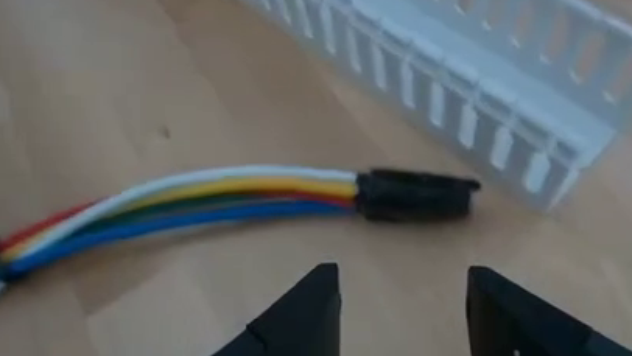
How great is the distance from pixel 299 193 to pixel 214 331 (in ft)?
0.197

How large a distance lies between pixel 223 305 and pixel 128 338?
0.121 feet

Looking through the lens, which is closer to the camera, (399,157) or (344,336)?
(344,336)

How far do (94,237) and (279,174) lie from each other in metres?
0.077

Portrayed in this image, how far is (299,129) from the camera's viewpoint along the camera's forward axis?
0.727 ft

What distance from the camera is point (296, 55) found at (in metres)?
0.242

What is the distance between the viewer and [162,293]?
19.5 centimetres

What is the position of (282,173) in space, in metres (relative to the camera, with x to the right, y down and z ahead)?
(-0.013, -0.002, 0.199)

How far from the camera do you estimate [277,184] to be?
0.198 metres

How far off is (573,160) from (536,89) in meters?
0.069

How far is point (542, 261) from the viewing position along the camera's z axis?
0.178 metres

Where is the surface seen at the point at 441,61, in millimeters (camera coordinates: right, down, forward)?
(42, -39, 170)

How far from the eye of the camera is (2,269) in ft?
0.657

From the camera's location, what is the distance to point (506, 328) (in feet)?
0.251

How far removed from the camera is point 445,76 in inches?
6.82

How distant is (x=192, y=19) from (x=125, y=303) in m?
0.146

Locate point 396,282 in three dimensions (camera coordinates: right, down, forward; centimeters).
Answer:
(2.9, 3.8, 18.3)

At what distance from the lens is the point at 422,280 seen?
18.1 cm

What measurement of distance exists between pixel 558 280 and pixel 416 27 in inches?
5.10
